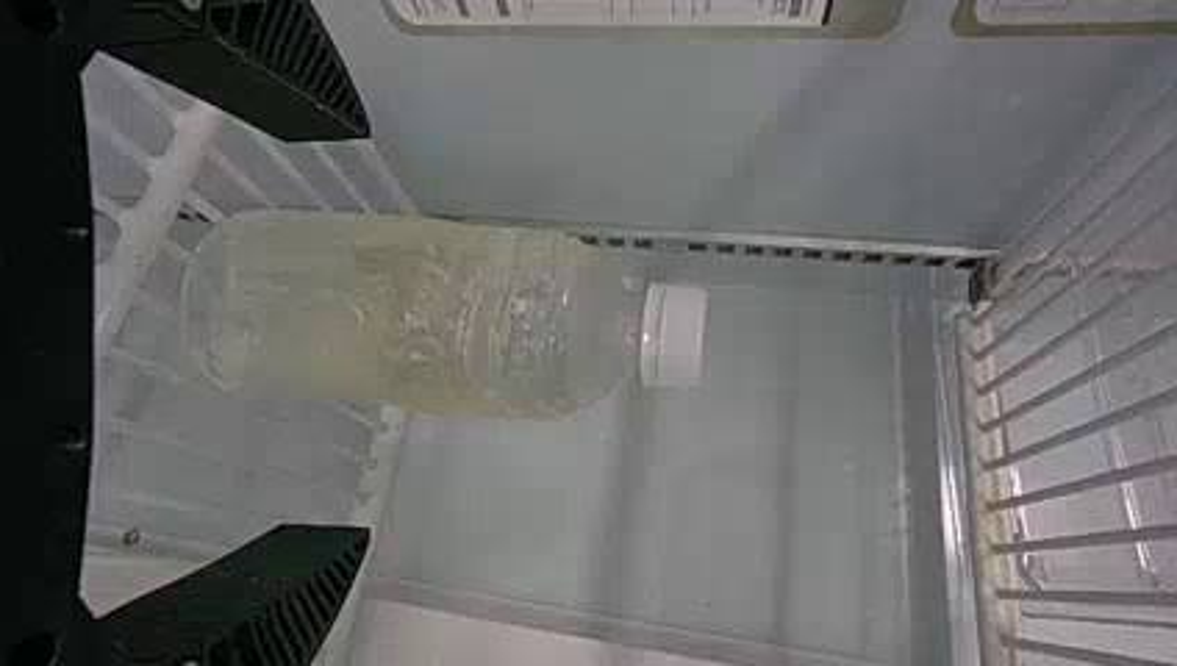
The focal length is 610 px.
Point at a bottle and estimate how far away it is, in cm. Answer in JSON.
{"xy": [442, 317], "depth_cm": 16.4}
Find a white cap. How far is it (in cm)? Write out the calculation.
Location: (675, 303)
Endpoints: (669, 383), (676, 286)
Apparent size = sqrt((676 - 669)**2 + (383 - 286)**2) = 97 px
True size ~ 2.7 cm
Distance = focal length * true size / apparent size = 610 * 2.7 / 97 = 17.0 cm
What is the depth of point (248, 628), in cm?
12.3
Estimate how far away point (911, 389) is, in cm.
30.0
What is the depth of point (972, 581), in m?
0.25
